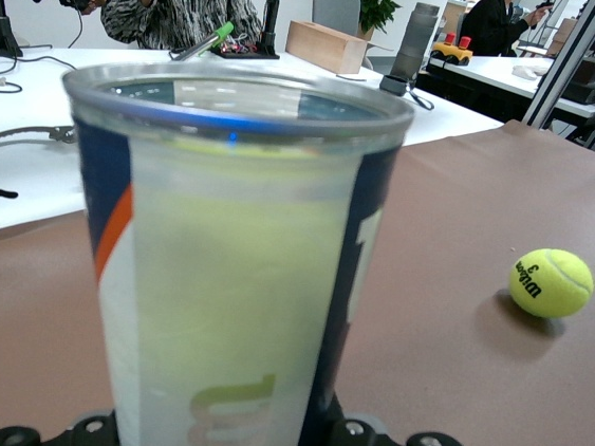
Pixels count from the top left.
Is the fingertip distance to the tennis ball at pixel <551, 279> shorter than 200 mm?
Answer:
No
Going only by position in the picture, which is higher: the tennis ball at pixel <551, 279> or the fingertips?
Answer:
The tennis ball at pixel <551, 279>
